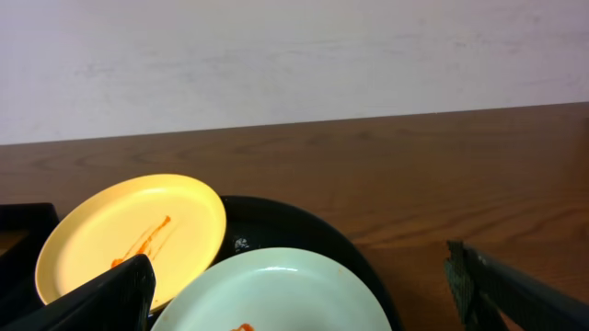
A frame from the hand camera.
Say how far the spot at (306,79) is from the spot at (455,259).
1. 139 mm
2. 270 mm
3. 524 mm
4. 1020 mm
3
how far away is the spot at (312,232) from the camera in this shot
1. 534 mm
2. 324 mm
2
Distance from camera to the spot at (273,172): does it exceed 200 mm?
1. No
2. Yes
2
How much distance separates the camera from the spot at (509,312)?
1. 69 mm
2. 118 mm
3. 340 mm
4. 200 mm
1
What distance is the spot at (215,37) from the camera at?
1. 941 mm
2. 548 mm
2
camera to the spot at (455,259) distance pls
1. 92 mm
2. 137 mm
3. 62 mm
4. 41 mm
1
Say the depth of the spot at (540,234).
1. 105 mm
2. 180 mm
3. 61 mm
4. 309 mm
4
Distance of the spot at (306,79) from the lens?
1. 266 mm
2. 1259 mm
3. 579 mm
3
